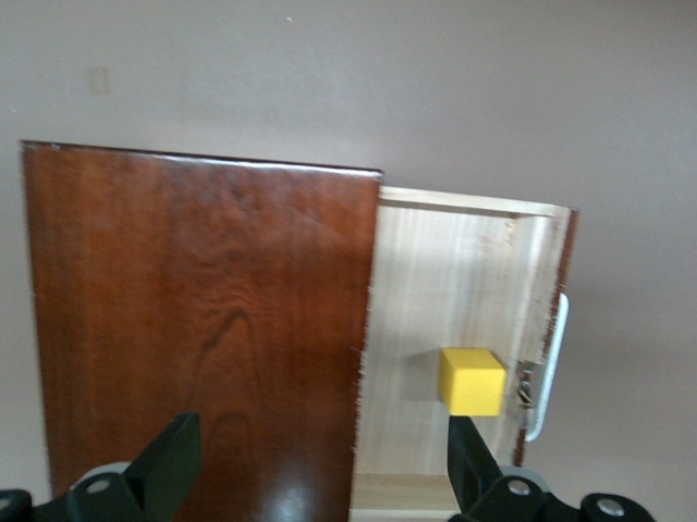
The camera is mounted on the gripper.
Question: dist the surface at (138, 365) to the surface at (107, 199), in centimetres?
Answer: Close to 13.1 cm.

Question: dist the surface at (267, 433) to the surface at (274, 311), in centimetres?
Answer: Close to 10.7 cm.

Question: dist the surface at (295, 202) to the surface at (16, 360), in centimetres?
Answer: Close to 50.4 cm.

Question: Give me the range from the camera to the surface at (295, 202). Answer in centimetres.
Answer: It's roughly 30.6 cm from the lens.

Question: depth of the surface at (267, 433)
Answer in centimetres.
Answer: Roughly 34.7 cm from the viewpoint.

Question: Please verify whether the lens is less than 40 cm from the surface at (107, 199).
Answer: yes

